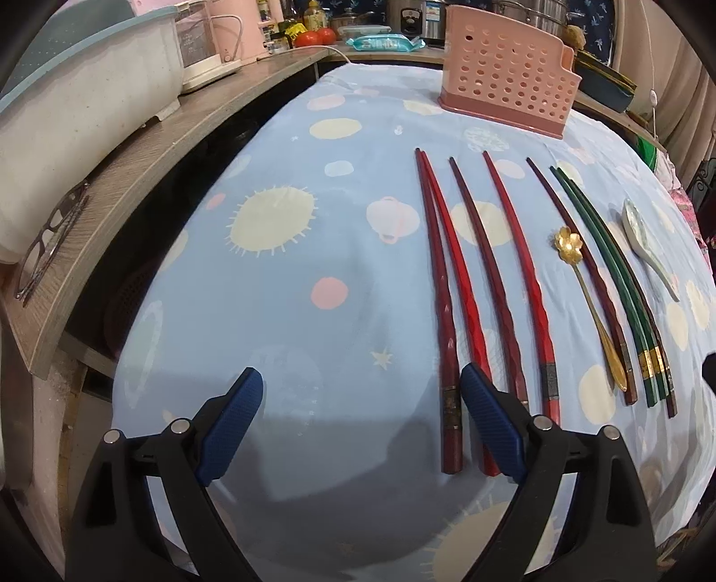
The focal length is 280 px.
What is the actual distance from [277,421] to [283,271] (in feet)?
0.27

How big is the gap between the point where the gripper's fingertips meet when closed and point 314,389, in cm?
2.5

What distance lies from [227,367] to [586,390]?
195mm

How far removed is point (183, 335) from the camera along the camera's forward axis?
0.452 ft

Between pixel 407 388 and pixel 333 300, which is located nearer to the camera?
pixel 407 388

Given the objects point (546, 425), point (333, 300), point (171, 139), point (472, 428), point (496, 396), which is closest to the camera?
point (546, 425)

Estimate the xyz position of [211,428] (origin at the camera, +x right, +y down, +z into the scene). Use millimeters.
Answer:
(-46, 43, 68)

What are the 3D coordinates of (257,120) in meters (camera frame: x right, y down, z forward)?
(-0.182, -0.307, 0.404)

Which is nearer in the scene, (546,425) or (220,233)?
(546,425)

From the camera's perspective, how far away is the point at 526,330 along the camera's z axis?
129 mm

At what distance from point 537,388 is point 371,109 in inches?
12.30

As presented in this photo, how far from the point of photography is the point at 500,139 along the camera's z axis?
23.9 centimetres

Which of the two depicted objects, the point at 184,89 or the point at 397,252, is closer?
the point at 397,252

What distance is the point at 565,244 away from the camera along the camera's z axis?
0.15 m

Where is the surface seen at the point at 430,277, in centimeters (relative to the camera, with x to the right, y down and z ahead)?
(4.0, -0.7, 14.9)

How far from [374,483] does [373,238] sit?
0.437 ft

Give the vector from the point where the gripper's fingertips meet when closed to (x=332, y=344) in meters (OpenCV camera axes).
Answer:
(-0.013, -0.008, 0.001)

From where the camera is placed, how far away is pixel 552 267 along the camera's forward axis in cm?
15.0

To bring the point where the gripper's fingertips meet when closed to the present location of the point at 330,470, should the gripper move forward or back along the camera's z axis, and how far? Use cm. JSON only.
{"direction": "back", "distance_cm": 3.0}

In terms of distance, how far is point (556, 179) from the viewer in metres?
0.20

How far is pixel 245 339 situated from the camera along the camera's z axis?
135 millimetres

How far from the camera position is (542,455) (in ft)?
0.17

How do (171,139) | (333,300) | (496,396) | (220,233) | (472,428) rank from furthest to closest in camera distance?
(171,139)
(220,233)
(333,300)
(472,428)
(496,396)

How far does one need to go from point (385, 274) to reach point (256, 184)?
137 millimetres

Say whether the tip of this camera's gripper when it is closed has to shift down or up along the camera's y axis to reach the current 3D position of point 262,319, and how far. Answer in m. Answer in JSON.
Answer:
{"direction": "up", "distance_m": 0.019}

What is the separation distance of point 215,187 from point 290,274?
139mm

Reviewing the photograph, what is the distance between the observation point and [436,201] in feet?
0.59
